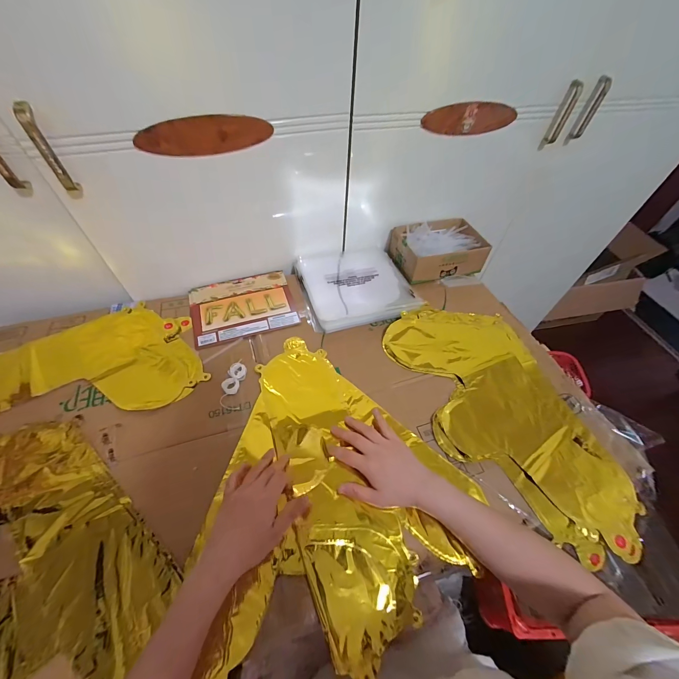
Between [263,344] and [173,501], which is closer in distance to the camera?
[173,501]

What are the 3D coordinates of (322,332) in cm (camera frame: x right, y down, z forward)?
(-3.2, -1.3, 57.6)

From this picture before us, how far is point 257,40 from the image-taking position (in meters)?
0.579

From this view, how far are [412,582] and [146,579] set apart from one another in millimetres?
311

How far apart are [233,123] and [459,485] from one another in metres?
0.630

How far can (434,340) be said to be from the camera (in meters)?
0.572

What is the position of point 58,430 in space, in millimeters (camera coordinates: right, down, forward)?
(-417, 135, 445)

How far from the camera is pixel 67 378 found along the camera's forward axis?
500mm

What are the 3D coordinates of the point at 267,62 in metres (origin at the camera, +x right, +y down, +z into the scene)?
(-0.143, -0.552, 0.599)

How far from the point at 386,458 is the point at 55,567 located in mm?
414

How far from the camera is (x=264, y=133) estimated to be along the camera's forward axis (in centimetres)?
47.4

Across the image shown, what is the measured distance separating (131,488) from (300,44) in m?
0.820

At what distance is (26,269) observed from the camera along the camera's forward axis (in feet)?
1.814

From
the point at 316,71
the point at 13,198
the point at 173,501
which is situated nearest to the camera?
the point at 173,501

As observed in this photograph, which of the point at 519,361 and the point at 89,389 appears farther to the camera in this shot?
the point at 519,361

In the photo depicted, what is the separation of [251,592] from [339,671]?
123 mm

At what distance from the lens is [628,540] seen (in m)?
0.418

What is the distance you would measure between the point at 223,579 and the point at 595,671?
0.322m

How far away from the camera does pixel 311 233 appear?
682 millimetres

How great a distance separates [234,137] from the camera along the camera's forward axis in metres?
0.468

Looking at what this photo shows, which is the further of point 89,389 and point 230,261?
point 230,261

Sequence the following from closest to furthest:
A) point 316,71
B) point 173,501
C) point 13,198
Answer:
point 173,501 → point 13,198 → point 316,71

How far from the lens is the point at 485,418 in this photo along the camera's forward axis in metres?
0.488
